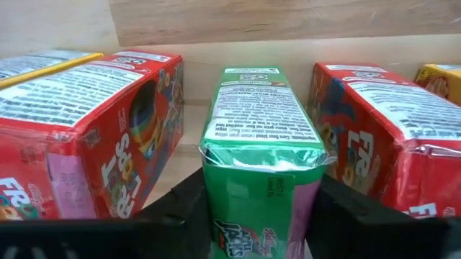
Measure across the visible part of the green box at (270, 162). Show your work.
Physical size ~ 3.7 cm
Opposite edges: (203, 162), (325, 162)
Size in pixels = 325 - 203 = 122 px
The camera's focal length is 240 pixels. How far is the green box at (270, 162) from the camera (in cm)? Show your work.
Depth = focal length * physical size / size in pixels = 240 * 3.7 / 122 = 7.3 cm
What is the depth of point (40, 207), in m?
0.09
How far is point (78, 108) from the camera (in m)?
0.09
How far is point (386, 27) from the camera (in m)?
0.16
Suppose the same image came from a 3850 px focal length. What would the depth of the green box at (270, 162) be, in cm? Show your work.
Depth = focal length * physical size / size in pixels = 3850 * 3.7 / 122 = 116.8 cm
